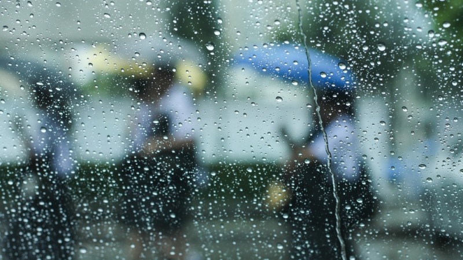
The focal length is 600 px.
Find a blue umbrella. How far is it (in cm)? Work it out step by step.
Location: (297, 66)
Endpoints: (235, 55), (352, 77)
Apparent size = √((352 - 235)² + (77 - 55)²) = 119 px
Actual size ≈ 95.0 cm
Distance from the camera = focal length · actual size / apparent size = 600 · 95.0 / 119 = 479.0 cm
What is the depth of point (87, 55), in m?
4.828
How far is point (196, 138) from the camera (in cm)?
485.8
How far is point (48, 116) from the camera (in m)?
4.830
